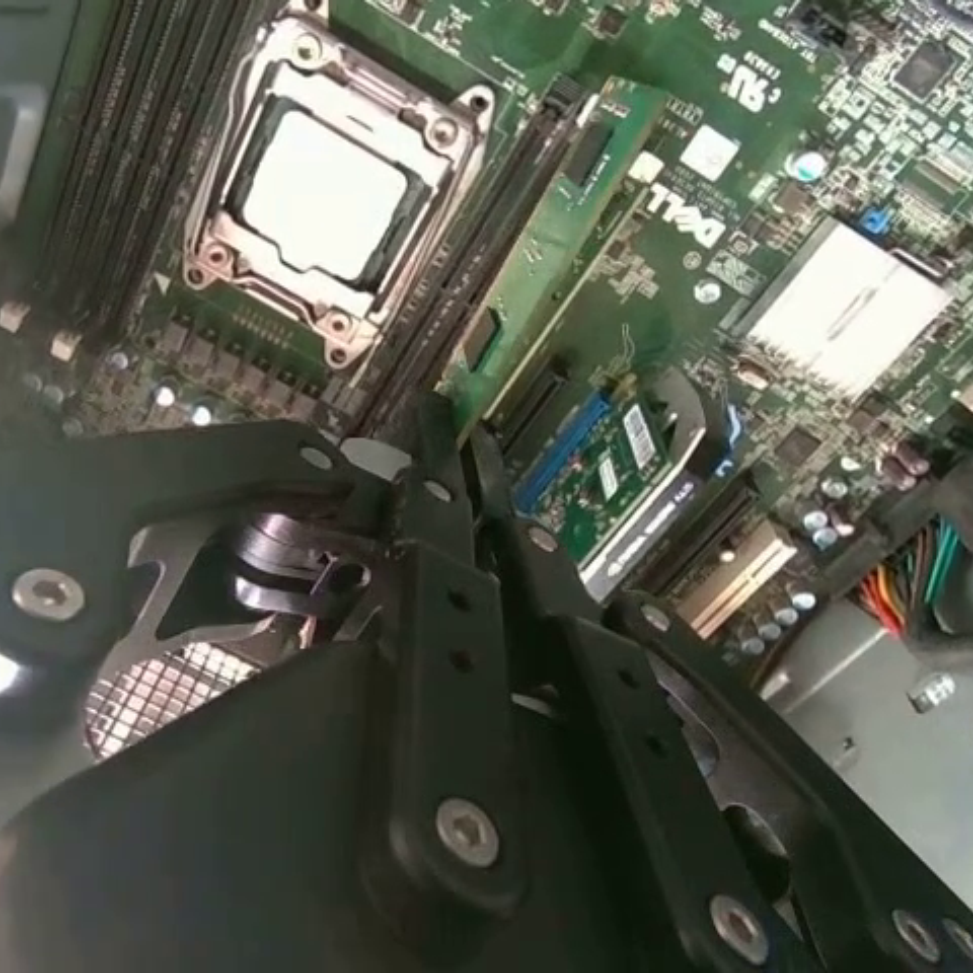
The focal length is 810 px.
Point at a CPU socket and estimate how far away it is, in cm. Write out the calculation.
Position in the image: (341, 173)
Edges: (283, 310), (380, 67)
Size in pixels = sqrt((380 - 283)^2 + (310 - 67)^2) = 262 px
True size: about 8.1 cm
Distance from the camera = focal length * true size / size in pixels = 810 * 8.1 / 262 = 25.0 cm
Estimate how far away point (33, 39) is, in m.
0.23
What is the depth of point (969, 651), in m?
0.23
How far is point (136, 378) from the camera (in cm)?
30.1
